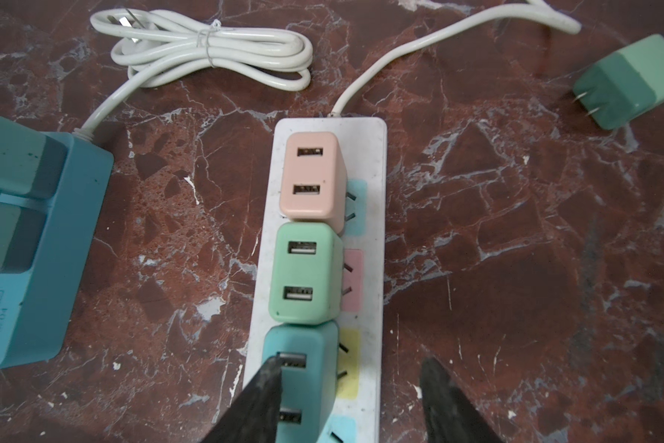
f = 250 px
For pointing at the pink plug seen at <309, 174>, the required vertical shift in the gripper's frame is up.
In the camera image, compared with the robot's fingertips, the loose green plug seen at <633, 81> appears higher.
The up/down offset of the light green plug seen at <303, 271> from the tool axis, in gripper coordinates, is 2 cm up.
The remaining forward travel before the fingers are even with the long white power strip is 7 cm.
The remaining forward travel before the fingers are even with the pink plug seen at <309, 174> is 5 cm.
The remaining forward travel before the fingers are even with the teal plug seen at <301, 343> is 1 cm.
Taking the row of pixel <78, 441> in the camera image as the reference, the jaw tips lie above it.
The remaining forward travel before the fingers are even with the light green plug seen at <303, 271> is 3 cm.
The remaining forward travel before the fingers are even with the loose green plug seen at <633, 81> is 12 cm.
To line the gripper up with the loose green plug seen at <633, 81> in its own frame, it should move 19 cm to the right and 9 cm up.
